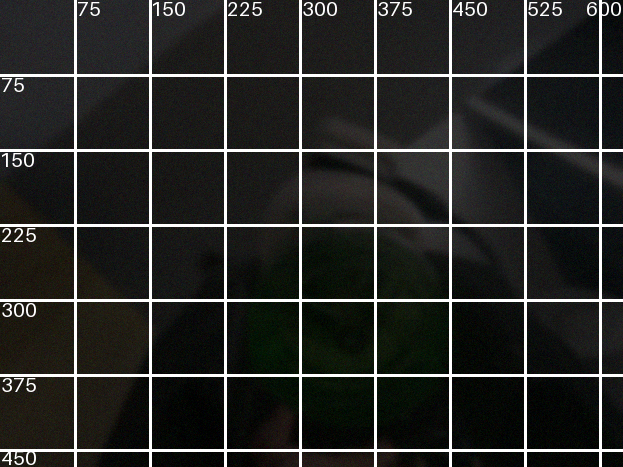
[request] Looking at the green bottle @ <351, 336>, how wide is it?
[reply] 0.042 metres
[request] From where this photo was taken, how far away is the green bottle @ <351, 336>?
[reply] 0.081 metres
